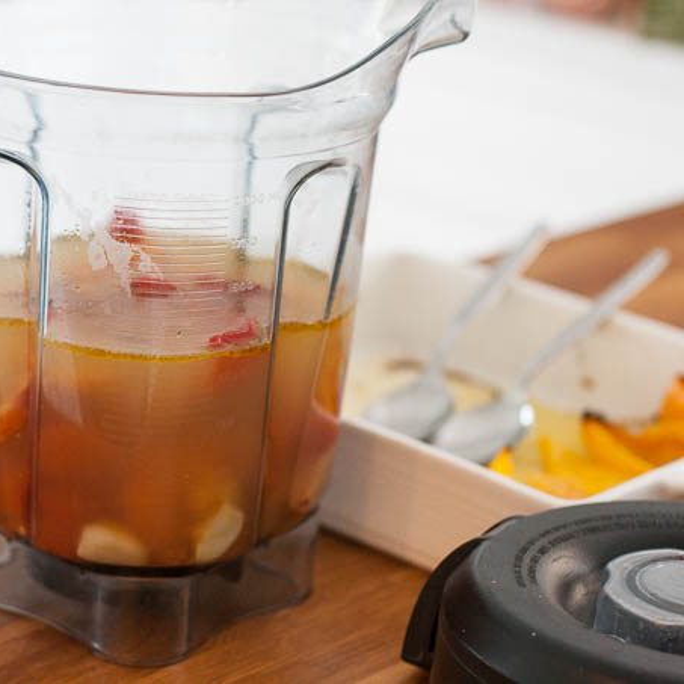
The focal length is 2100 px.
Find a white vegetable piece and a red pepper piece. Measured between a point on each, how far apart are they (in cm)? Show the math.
White vegetable piece: pixel (110, 545), depth ≈ 80.2 cm
Red pepper piece: pixel (227, 286), depth ≈ 78.6 cm
Gap across the image ≈ 10.8 cm
Depth gap = 80.2 − 78.6 = 1.6 cm
Distance = √(gap across the image² + depth gap²) = √(10.8² + 1.6²) = 10.9 cm
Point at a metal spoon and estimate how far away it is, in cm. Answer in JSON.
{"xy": [514, 403], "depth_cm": 98.6}
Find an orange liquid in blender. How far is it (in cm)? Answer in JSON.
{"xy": [136, 409], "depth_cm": 78.5}
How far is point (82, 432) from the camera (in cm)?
79.2
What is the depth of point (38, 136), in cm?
76.9
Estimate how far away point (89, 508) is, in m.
0.80
